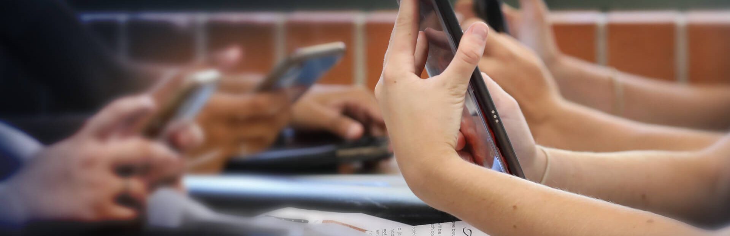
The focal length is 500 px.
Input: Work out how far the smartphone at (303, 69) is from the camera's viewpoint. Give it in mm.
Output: 661
